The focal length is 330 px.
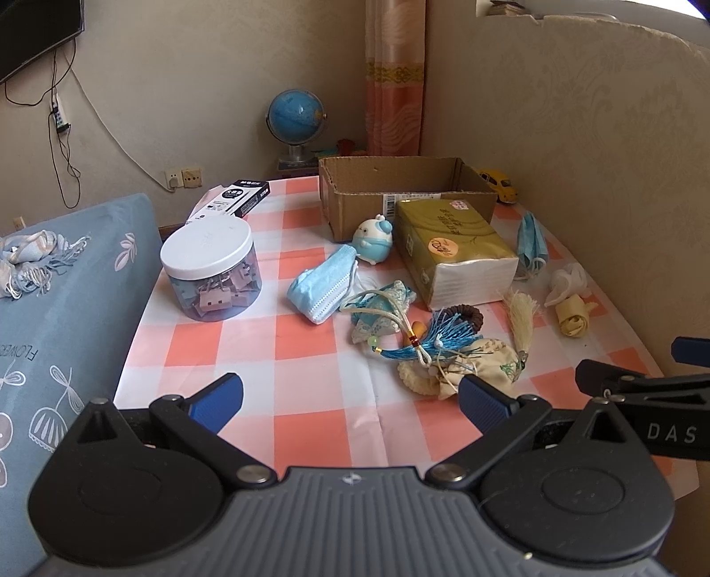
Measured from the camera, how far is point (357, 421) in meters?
0.238

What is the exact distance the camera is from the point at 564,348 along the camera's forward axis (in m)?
0.283

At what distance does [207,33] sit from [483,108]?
1.069 m

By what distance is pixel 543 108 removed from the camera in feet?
1.342

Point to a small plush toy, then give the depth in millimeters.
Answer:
(374, 240), 358 millimeters

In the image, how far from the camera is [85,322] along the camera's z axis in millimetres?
530

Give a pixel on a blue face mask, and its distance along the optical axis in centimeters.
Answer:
(322, 284), 31.7 centimeters

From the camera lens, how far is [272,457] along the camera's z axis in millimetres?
215

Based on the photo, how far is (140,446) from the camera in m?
0.060

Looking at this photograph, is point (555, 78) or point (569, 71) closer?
point (569, 71)

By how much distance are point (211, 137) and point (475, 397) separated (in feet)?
4.633

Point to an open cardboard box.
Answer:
[400, 187]

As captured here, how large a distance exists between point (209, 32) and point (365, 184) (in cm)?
107.4

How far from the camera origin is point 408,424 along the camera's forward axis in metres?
0.235

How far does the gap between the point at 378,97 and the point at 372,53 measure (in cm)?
15.4

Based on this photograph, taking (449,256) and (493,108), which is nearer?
(449,256)

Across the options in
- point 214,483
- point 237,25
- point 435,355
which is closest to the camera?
point 214,483

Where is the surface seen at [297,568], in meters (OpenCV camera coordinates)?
(-0.008, 0.040, 0.037)

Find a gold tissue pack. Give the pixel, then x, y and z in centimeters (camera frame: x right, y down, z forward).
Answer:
(453, 249), at (9.8, -4.7, 30.5)

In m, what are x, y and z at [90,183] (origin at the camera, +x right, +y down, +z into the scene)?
(-1.224, -0.541, 1.124)

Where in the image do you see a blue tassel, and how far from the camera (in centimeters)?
[426, 344], 27.3 centimeters

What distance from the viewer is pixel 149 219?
810 mm

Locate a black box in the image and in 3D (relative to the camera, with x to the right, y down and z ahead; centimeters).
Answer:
[235, 202], at (-17.7, -14.7, 47.5)
